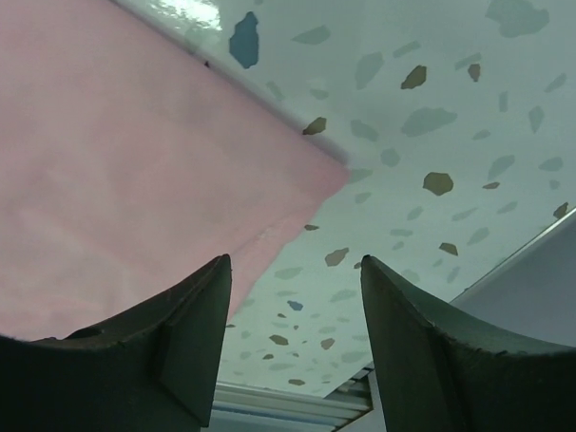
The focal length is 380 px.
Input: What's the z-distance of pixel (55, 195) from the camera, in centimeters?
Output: Relative to the camera, pixel (55, 195) sits at a depth of 21 cm.
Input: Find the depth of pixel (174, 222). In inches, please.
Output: Seen from the camera, pixel (174, 222) lies at a depth of 9 in.
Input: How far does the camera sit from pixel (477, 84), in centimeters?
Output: In camera coordinates, pixel (477, 84) has a depth of 16 cm.
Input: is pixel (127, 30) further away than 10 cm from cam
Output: Yes
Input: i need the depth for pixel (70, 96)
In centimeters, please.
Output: The camera is separated from pixel (70, 96) by 17 cm.
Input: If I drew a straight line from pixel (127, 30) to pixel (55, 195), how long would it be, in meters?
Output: The actual distance between pixel (127, 30) and pixel (55, 195) is close to 0.11 m.
